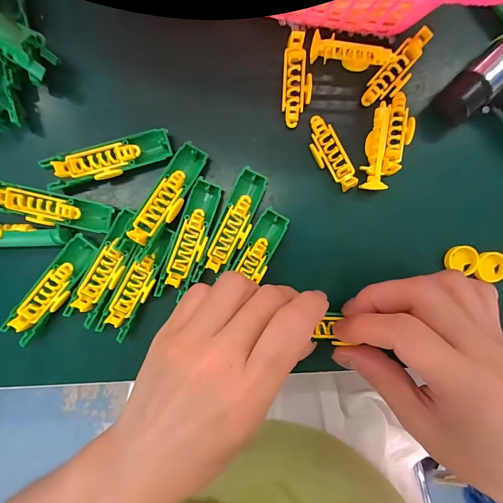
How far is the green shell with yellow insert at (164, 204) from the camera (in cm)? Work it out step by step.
Edge pixels: (198, 149), (131, 252)
Actual span: about 7.3 cm
Span in pixels = sqrt((198 - 131)^2 + (252 - 149)^2) = 123 px
Focal length: about 320 px
Distance = focal length * actual span / span in pixels = 320 * 7.3 / 123 = 19.0 cm
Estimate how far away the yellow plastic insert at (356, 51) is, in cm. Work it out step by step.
Edge pixels: (312, 37), (394, 57)
Actual span: about 5.0 cm
Span in pixels = sqrt((394 - 312)^2 + (57 - 37)^2) = 84 px
Distance = focal length * actual span / span in pixels = 320 * 5.0 / 84 = 19.0 cm
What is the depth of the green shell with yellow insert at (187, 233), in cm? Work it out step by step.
Edge pixels: (203, 179), (159, 296)
Actual span: about 7.8 cm
Span in pixels = sqrt((203 - 159)^2 + (296 - 179)^2) = 125 px
Distance = focal length * actual span / span in pixels = 320 * 7.8 / 125 = 20.0 cm
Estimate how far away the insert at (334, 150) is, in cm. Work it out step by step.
Edge pixels: (310, 119), (348, 190)
Actual span: about 5.0 cm
Span in pixels = sqrt((348 - 310)^2 + (190 - 119)^2) = 81 px
Distance = focal length * actual span / span in pixels = 320 * 5.0 / 81 = 19.8 cm
